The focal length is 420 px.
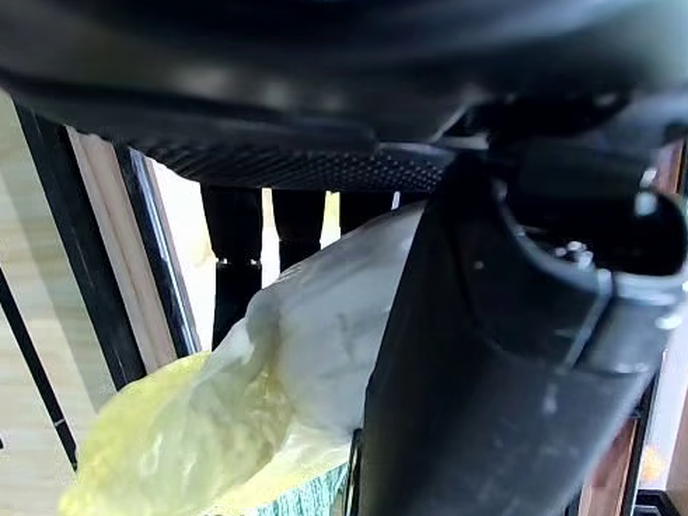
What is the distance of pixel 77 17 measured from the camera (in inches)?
1.83

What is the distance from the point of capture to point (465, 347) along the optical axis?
0.057 metres

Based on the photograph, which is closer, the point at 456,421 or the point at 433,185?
the point at 456,421

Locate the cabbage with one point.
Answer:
[243,411]

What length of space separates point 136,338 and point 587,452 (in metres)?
0.359

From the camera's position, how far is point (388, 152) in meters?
0.078

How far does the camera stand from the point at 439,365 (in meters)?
0.061

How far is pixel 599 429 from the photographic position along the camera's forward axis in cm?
5.9

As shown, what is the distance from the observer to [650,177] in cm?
5.5

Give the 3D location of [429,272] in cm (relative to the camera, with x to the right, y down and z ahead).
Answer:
(1.3, 0.2, 6.3)

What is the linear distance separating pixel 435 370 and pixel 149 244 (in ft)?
0.966

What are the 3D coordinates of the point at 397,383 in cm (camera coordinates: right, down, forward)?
(0.9, 2.1, 7.0)

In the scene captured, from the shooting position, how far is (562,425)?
0.192 ft

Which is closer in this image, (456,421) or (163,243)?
(456,421)

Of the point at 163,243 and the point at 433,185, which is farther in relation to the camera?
the point at 163,243

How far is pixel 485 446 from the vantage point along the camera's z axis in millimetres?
62
